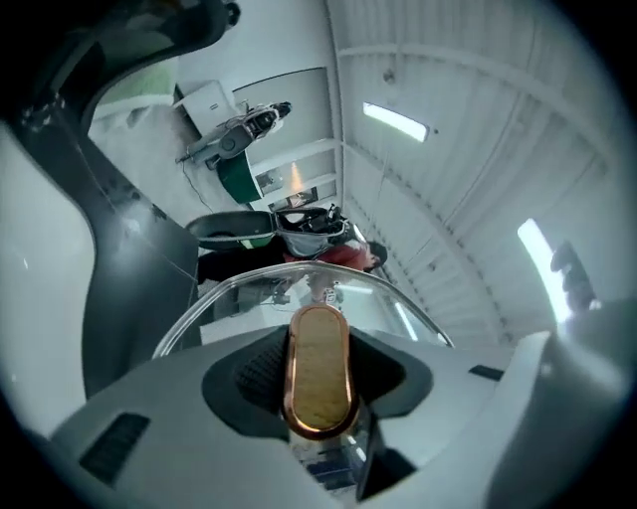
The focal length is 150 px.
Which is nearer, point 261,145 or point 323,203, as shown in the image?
point 261,145

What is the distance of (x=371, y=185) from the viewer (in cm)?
312.1

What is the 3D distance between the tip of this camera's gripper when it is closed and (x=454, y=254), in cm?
232.2

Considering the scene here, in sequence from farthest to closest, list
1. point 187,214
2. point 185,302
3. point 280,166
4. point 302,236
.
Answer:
point 280,166
point 187,214
point 302,236
point 185,302

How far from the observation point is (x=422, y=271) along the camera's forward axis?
101.33 inches

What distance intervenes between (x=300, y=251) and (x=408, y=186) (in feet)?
7.833

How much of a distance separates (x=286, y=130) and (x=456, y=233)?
3.550 m

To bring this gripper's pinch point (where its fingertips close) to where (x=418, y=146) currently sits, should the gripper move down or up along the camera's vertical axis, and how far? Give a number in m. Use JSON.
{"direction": "up", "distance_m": 1.504}

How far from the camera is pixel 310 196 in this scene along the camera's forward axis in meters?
4.454

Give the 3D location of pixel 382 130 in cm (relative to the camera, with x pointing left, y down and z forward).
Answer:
(-110.7, -206.4, 201.8)

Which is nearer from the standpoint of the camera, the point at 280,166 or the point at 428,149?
the point at 428,149

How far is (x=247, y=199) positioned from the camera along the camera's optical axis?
2.880 meters

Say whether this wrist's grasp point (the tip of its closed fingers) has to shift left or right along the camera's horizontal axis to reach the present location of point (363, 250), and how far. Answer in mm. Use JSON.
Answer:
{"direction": "right", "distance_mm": 265}

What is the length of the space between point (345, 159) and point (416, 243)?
8.441 feet

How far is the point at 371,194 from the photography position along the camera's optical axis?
3.280m

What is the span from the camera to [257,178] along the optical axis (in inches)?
128.73

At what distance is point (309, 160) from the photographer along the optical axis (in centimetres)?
336.6

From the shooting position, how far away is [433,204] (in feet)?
5.944

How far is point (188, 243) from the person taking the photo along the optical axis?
27.1 centimetres

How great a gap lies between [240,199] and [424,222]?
3.351 m

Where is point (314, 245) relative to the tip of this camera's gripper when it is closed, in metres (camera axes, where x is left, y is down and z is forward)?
(0.025, -0.087, 0.608)

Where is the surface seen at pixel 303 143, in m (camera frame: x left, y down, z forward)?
(0.327, -2.477, 2.982)

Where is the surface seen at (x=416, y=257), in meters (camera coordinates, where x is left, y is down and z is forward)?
(-1.939, 0.119, 2.628)

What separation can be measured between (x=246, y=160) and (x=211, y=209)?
109.1 cm

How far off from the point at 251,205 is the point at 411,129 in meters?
3.747

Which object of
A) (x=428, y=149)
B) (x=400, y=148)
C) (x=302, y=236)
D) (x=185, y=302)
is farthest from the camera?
(x=400, y=148)
